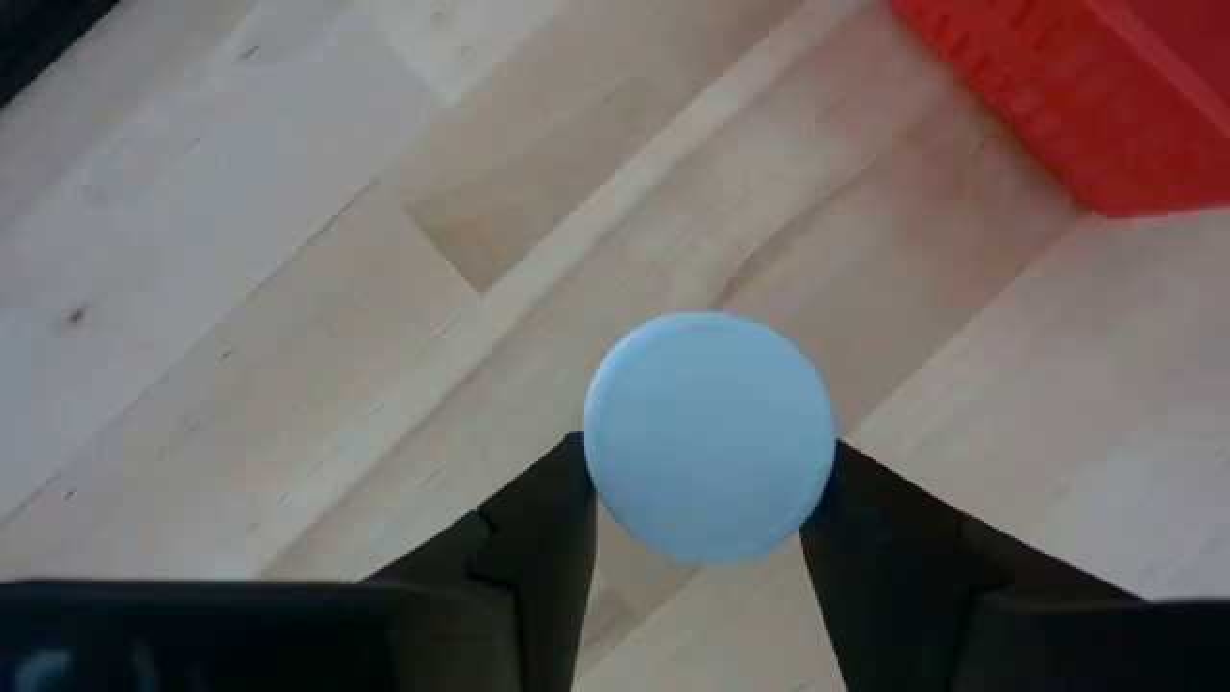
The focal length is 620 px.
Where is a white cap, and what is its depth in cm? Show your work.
Position in the image: (712, 441)
Edge pixels: (585, 438), (835, 438)
Apparent span = 835 - 585 = 250 px
Real span ~ 3.4 cm
Distance from the camera = focal length * real span / apparent span = 620 * 3.4 / 250 = 8.4 cm
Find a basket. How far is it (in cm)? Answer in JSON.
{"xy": [1100, 74], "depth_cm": 11.7}
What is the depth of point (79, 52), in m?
0.178
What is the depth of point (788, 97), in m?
0.167
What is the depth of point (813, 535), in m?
0.092
